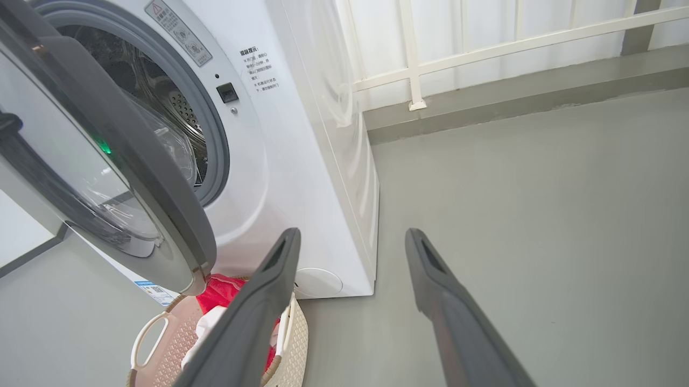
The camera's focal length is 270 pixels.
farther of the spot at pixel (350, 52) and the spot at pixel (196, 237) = The spot at pixel (350, 52).
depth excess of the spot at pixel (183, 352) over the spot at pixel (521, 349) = 0.102 meters.
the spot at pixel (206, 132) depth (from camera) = 0.366 meters.
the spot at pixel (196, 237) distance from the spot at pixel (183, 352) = 0.402 meters.
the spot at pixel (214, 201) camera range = 0.455 meters.
